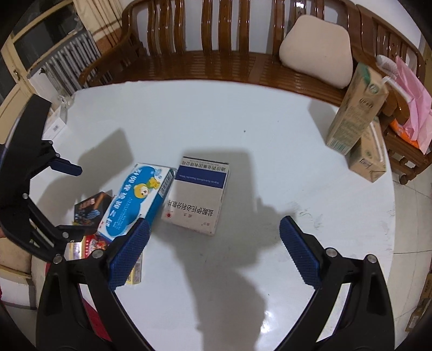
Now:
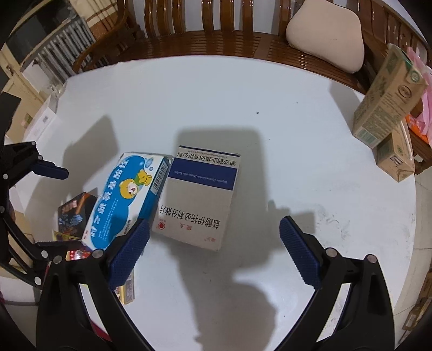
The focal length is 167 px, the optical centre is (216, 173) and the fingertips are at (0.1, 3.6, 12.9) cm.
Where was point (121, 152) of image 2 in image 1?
[135, 163]
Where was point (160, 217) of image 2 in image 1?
[168, 209]
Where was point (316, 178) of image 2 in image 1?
[292, 181]
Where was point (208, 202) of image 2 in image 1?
[204, 196]
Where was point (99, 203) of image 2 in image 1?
[115, 201]
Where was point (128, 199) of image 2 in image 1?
[140, 199]
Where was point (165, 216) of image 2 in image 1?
[172, 208]
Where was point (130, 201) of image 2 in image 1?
[142, 200]
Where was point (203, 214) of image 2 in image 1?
[201, 205]
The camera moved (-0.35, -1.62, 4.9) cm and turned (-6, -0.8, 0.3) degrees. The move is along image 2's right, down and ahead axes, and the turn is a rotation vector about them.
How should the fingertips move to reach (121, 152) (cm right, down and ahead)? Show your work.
Match in image 1: (135, 163)
Lens distortion: too large to triangulate
Depth ≈ 19.2 cm
Right of the camera ≈ -12.4 cm
Down from the camera ≈ -2.7 cm
From the fingertips = (right, down, depth) - fingertips = (-12.4, -2.7, 19.2) - (0.1, 3.6, 12.9) = (-12.5, -6.3, 6.3) cm
Is that point where the fingertips would close? no
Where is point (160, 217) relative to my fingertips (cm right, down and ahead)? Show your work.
Match in image 1: (168, 209)
Lens distortion: small
With the camera's turn undone = (168, 209) rotated by (6, 0.8, -0.3) degrees = (171, 191)
Disparity in y = 191 - 217 = -26 px
Pixels from centre = 191 - 173 = 18 px
Depth = (focal length × move down - pixels from centre × move ahead) / disparity = (167 × (-1.62) - 18 × 4.9) / (-26) = (-270.54 - 88.2) / (-26) = -358.74 / (-26) = 13.8 cm
Right of the camera ≈ -4.9 cm
Down from the camera ≈ 3.9 cm
From the fingertips = (right, down, depth) - fingertips = (-4.9, 3.9, 13.8) - (0.1, 3.6, 12.9) = (-5.0, 0.3, 0.9) cm
Is that point where the fingertips would close? no
